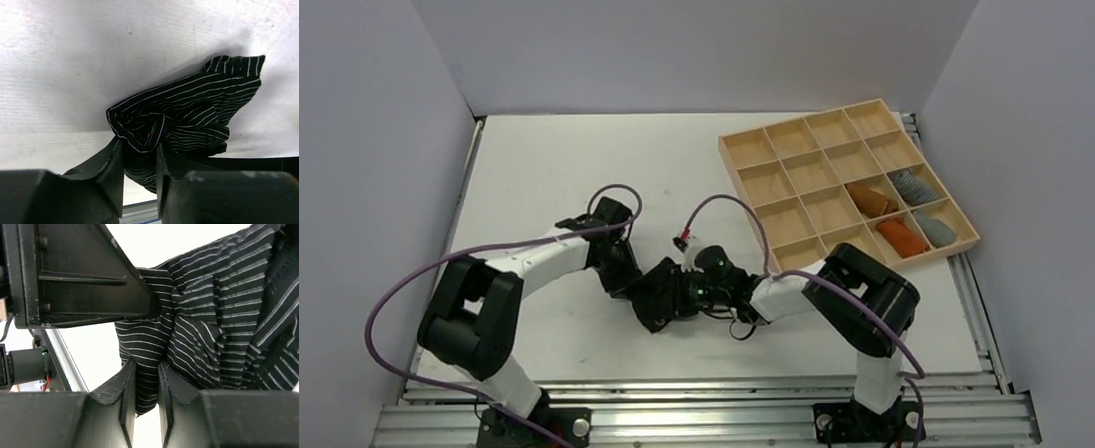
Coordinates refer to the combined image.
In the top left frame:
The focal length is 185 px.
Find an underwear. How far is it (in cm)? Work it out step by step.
Location: (186, 112)
Opposite edges: (124, 153), (256, 92)
Apparent size = √((256 − 124)² + (153 − 92)²) = 145 px
Physical size ≈ 11.2 cm
Distance = focal length × physical size ÷ apparent size = 185 × 11.2 ÷ 145 = 14.3 cm
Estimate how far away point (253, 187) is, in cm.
3.1
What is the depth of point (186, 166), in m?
0.078
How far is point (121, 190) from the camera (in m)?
0.124
